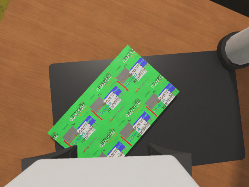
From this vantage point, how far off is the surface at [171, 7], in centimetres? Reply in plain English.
The z-distance from the camera to the surface at [171, 7] is 40.7 centimetres.
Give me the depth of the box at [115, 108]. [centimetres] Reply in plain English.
The box at [115, 108] appears at a camera distance of 36.3 centimetres.
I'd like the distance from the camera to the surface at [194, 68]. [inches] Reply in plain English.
The depth of the surface at [194, 68] is 15.9 inches.
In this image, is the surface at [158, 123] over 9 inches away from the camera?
Yes.
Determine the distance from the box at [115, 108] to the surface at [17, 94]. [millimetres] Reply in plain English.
distance from the box at [115, 108] to the surface at [17, 94] is roughly 225 millimetres
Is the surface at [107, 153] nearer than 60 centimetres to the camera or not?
Yes.
